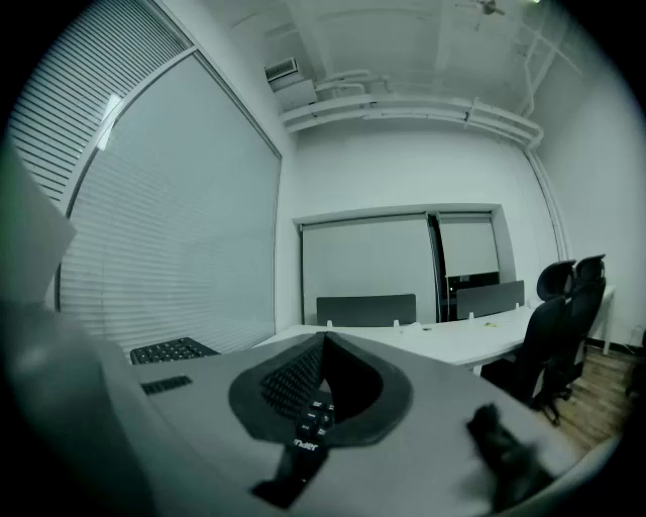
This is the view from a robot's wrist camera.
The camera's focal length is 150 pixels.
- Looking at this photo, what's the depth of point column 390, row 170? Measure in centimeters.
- 132.1 cm
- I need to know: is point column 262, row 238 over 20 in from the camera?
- yes
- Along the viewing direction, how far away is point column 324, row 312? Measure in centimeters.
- 123.2 cm
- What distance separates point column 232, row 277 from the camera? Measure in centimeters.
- 77.7 cm
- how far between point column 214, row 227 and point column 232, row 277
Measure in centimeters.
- 28.7 cm
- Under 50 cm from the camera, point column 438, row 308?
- no
